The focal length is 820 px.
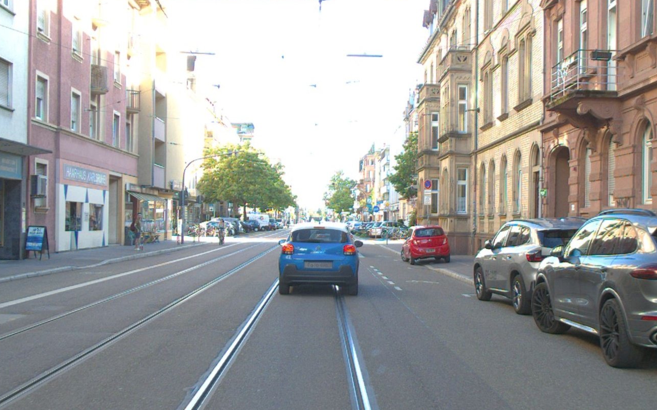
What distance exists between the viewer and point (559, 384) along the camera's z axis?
7.85 metres

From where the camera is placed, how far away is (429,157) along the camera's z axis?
48159mm

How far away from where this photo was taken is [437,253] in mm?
32513

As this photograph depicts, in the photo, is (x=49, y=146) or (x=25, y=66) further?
(x=49, y=146)

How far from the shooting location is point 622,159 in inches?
766

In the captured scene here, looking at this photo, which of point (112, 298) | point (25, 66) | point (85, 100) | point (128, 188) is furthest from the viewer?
point (128, 188)

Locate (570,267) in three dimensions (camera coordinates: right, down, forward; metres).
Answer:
(3.28, 0.81, 11.07)

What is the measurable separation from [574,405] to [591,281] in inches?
123

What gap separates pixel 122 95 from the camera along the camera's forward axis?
146 ft

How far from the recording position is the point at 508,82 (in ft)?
107

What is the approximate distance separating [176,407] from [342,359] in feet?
9.12

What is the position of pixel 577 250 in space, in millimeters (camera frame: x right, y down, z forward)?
(3437, 597, 11256)

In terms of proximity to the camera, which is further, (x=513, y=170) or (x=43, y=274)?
(x=513, y=170)

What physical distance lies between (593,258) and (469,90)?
2953 cm

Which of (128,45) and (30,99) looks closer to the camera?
(30,99)

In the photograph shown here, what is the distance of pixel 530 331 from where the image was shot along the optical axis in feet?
38.9

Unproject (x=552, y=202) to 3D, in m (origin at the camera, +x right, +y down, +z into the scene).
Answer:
(7.07, -0.06, 25.76)

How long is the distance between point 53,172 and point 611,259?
28.2 meters

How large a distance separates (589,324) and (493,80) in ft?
84.7

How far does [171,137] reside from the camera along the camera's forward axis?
54.9m

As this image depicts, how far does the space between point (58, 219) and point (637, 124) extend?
24.1 m

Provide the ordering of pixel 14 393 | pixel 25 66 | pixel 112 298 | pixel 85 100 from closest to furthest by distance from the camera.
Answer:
pixel 14 393
pixel 112 298
pixel 25 66
pixel 85 100

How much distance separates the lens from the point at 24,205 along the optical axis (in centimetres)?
3001
